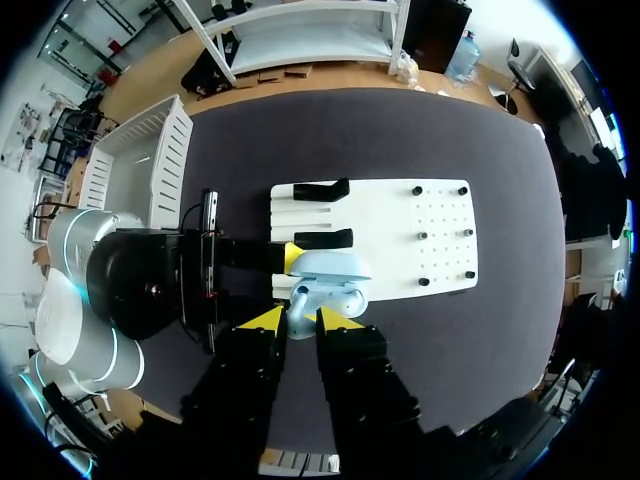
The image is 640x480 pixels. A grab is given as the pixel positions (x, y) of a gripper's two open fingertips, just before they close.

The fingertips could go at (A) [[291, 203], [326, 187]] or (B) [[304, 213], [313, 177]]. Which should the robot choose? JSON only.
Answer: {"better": "B", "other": "finger_hits_object"}

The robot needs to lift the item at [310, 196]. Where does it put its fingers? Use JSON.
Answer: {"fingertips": [[320, 179], [323, 211]]}

